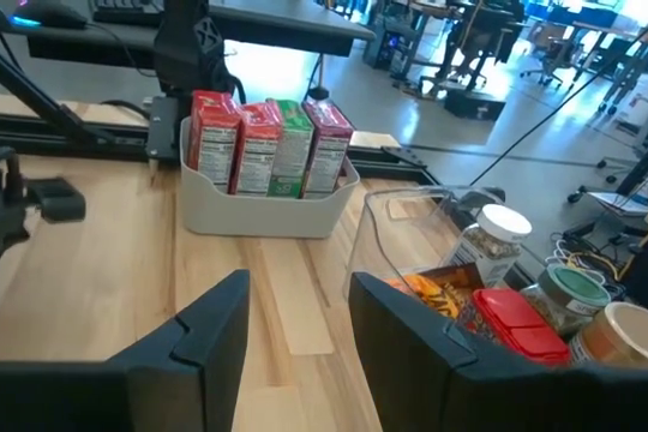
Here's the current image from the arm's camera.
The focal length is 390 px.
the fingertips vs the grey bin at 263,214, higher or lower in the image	lower
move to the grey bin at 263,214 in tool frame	2.0 centimetres left, 8.9 centimetres down and 30.2 centimetres forward
